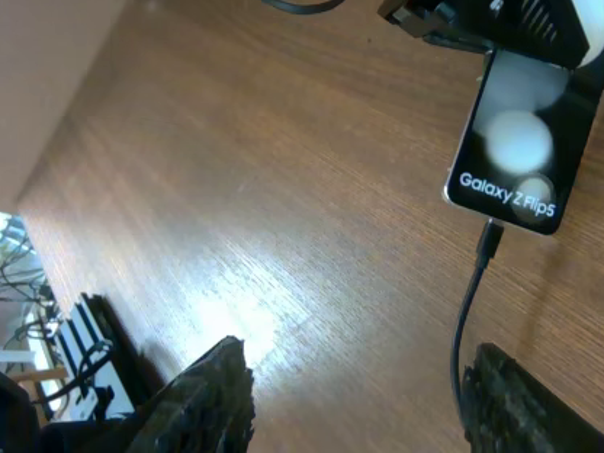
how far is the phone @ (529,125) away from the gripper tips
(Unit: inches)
6.8 inches, roughly.
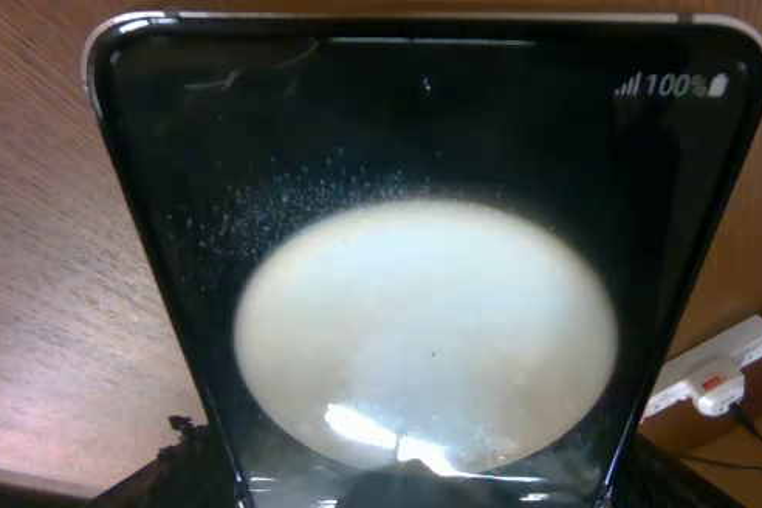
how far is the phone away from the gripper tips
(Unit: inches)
2.4 inches, roughly.
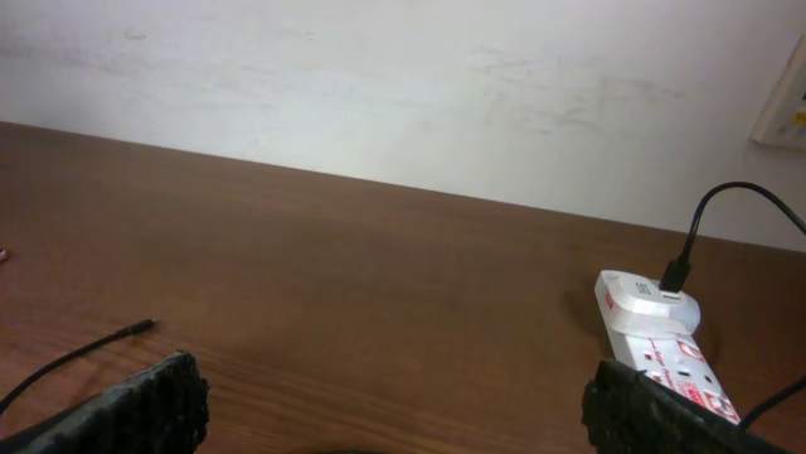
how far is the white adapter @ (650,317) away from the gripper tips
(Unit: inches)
12.2 inches, roughly.
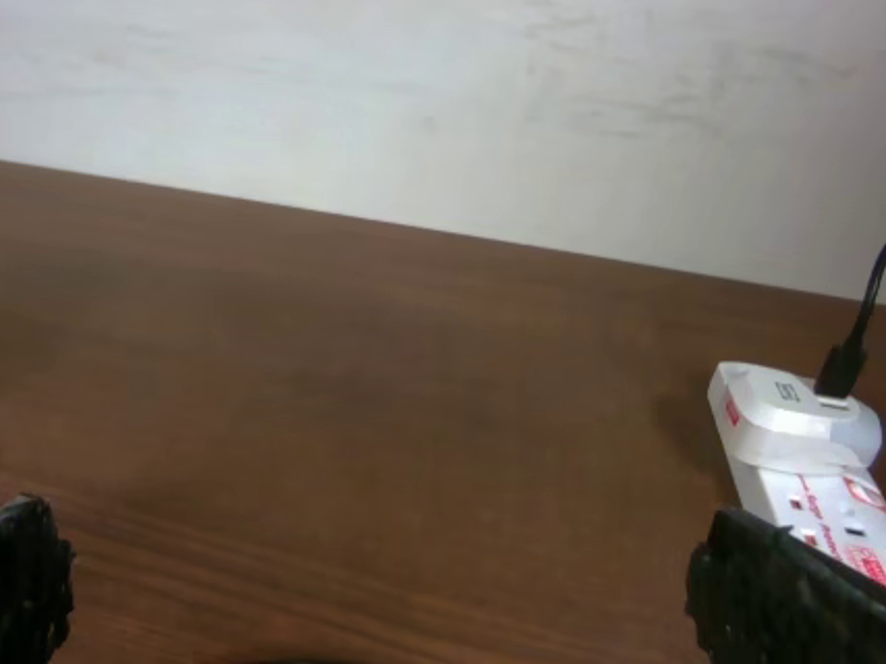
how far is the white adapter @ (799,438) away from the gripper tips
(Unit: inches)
12.2 inches, roughly.
